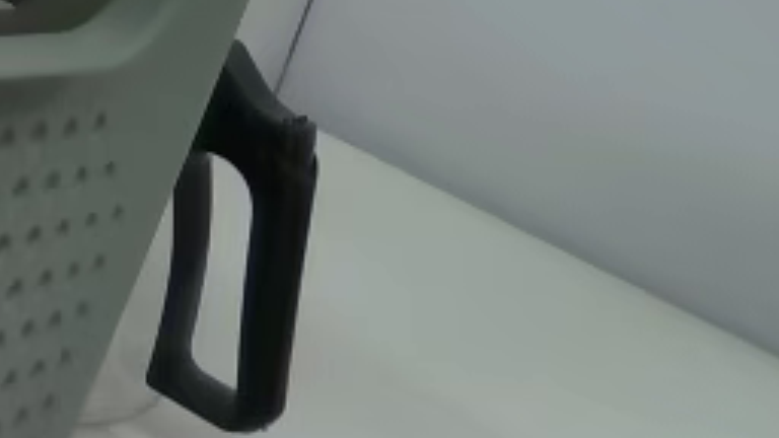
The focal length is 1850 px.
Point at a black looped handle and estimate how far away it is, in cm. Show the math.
Pixel: (251, 129)
Edges: (212, 422), (262, 82)
Span in pixels = √((262 − 212)² + (422 − 82)²) = 344 px
True span ≈ 10.0 cm
Distance from the camera = focal length × true span / span in pixels = 1850 × 10.0 / 344 = 53.8 cm
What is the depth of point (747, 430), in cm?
79.0
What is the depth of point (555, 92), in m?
0.966
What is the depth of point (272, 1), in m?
0.987
